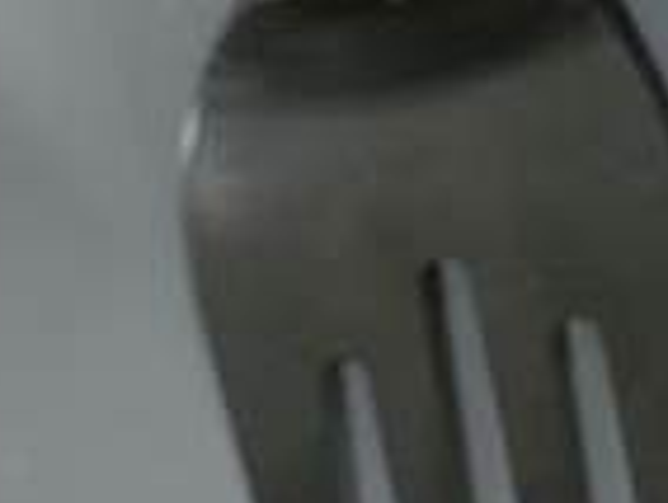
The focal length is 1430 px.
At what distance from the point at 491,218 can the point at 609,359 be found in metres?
0.018

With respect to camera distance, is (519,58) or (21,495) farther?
(21,495)

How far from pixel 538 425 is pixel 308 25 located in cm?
4.3

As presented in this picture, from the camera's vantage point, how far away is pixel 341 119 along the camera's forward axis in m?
0.116

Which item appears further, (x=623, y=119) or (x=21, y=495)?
(x=21, y=495)

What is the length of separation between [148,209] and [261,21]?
0.074ft

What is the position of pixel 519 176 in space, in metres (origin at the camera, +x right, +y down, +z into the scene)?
(0.015, -0.006, 0.117)

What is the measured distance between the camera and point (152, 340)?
0.426 feet

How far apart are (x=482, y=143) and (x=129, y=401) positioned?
0.135ft

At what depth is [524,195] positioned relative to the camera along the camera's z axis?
0.118 m

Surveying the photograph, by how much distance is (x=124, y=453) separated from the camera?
0.441ft

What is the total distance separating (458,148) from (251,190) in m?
0.017

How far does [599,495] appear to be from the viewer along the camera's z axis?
0.436 ft

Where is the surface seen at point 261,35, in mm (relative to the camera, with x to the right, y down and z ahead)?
(-5, -16, 111)

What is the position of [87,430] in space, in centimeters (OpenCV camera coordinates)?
(-2.2, 1.6, 13.4)

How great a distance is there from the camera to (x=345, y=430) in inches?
5.14

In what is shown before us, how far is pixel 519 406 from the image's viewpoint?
12.8 cm

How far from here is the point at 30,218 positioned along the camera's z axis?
0.126m

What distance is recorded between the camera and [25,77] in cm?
12.1
